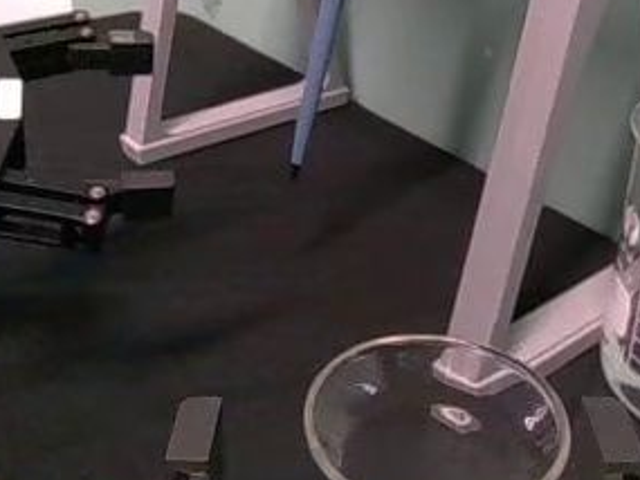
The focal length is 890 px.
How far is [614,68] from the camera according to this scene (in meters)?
0.435

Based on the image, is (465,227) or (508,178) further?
(465,227)

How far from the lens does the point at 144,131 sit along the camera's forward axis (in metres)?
0.540

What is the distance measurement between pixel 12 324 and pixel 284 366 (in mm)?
129

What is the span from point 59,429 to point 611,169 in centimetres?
29.7

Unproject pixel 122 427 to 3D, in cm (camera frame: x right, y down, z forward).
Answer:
(-7.7, 7.2, 36.0)

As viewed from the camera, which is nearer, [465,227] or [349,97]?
[465,227]

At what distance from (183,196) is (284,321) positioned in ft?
0.434

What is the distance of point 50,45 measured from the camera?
34.6 cm

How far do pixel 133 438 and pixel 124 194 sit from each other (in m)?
0.104

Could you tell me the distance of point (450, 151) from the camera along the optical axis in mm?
562

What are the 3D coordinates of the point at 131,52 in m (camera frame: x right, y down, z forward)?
(-0.076, -0.077, 0.357)

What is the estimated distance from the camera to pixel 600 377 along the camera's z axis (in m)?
0.379

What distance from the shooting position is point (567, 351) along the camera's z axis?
0.383 m

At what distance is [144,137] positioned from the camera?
1.778 ft

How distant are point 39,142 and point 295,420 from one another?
1.002 feet

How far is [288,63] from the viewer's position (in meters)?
0.692

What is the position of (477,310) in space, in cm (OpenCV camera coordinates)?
(6.2, 2.7, 34.8)

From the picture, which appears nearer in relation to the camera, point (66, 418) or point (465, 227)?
point (66, 418)

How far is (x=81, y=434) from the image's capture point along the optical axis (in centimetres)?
35.6

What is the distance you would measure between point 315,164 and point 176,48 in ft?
0.789

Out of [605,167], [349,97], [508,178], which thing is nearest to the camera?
[508,178]

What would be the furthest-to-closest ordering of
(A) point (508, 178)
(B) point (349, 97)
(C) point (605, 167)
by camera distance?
(B) point (349, 97) → (C) point (605, 167) → (A) point (508, 178)
